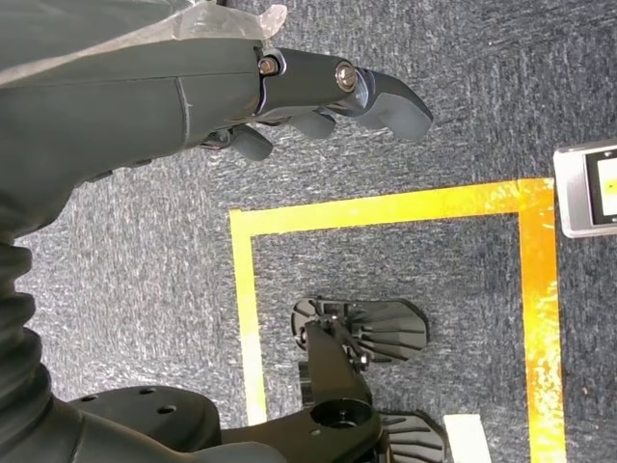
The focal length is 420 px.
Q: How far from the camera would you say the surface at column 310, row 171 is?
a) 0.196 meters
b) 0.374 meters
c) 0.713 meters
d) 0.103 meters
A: c
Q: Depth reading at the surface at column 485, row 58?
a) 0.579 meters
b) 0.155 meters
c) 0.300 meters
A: a
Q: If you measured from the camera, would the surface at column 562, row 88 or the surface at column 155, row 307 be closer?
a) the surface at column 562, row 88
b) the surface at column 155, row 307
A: a
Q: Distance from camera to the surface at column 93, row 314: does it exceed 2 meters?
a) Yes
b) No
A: b
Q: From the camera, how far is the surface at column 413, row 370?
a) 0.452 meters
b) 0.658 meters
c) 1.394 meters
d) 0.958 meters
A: b
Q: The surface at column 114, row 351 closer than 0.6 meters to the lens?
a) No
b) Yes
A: a
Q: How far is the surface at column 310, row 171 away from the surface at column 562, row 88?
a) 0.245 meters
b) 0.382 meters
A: b
